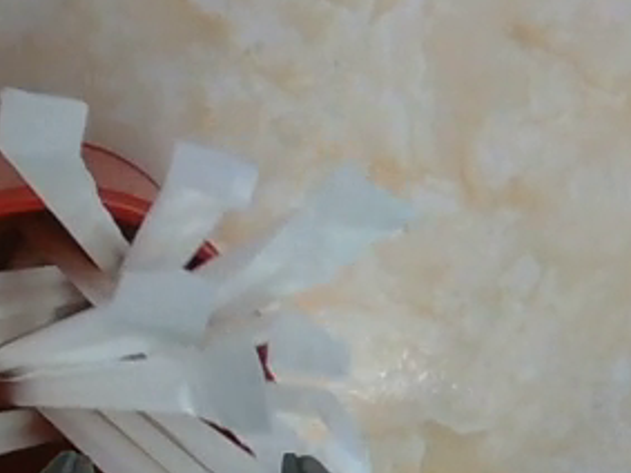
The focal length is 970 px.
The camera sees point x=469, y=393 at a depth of 41 centimetres.
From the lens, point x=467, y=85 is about 38 centimetres away.
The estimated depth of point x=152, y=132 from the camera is 36 centimetres.
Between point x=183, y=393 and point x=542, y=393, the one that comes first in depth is point x=183, y=393.
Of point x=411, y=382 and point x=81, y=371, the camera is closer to point x=81, y=371.
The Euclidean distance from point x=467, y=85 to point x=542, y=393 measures 13 centimetres.
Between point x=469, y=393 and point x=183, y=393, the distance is 25 centimetres.
